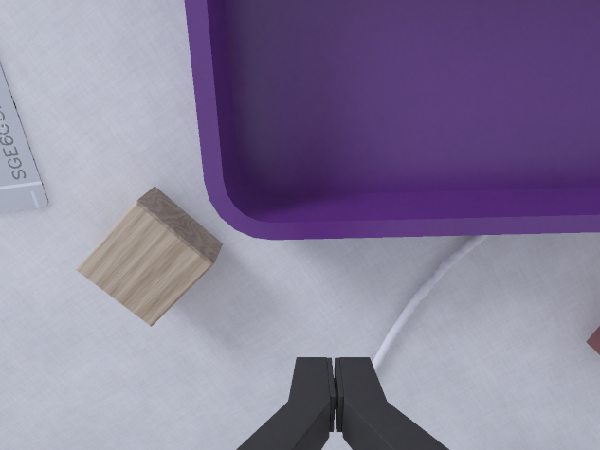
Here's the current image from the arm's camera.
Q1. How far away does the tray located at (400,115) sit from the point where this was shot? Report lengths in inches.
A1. 7.3 inches

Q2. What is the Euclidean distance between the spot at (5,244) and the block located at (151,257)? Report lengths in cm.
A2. 8.4 centimetres

